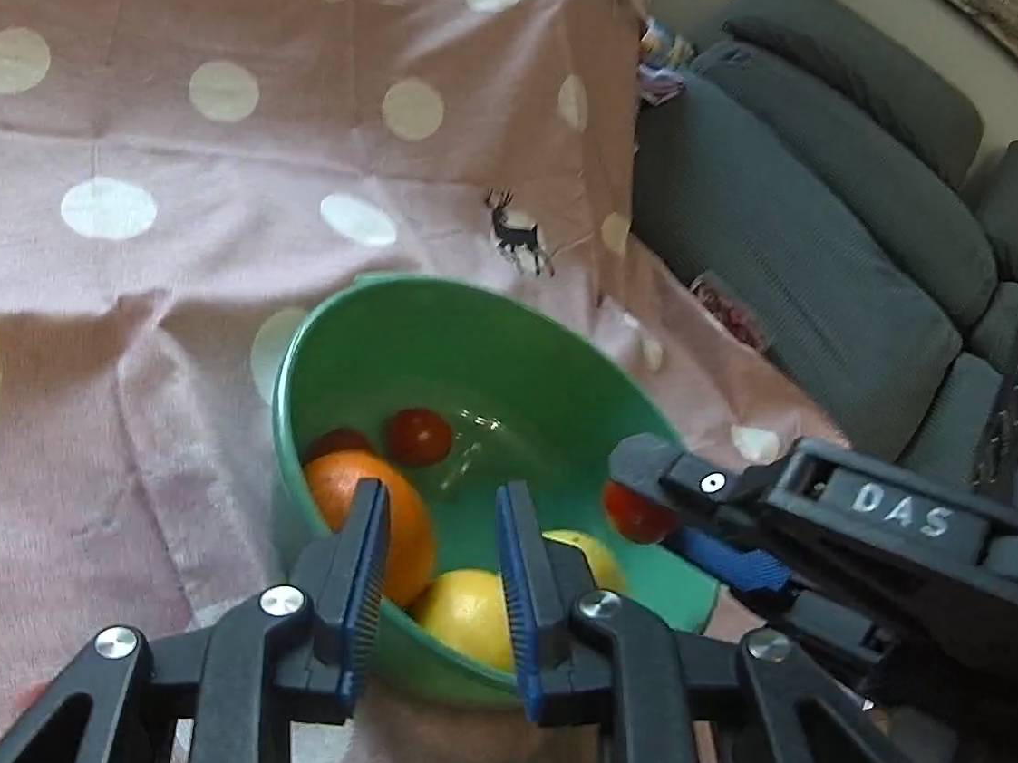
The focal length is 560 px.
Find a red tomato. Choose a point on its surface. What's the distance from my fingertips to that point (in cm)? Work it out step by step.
Where the fingertips would meet: at (452, 502), depth ≈ 13.1 cm
Red tomato: at (418, 438), depth ≈ 26.6 cm
Forward = object depth − fingertip depth = 26.6 − 13.1 = 13.5 cm
Right of the fingertips ≈ -1.7 cm
Down from the fingertips ≈ 0.4 cm
Distance = √(forward² + right² + down²) = √(13.5² + (-1.7)² + 0.4²) = 13.6 cm
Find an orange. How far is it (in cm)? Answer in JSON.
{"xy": [333, 475], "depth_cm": 18.3}
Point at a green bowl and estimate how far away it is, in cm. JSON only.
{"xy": [519, 389], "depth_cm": 30.2}
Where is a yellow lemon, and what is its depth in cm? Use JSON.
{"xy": [463, 610], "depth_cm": 17.7}
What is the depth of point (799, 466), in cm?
9.3
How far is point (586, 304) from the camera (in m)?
0.555
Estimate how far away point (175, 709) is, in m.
0.061
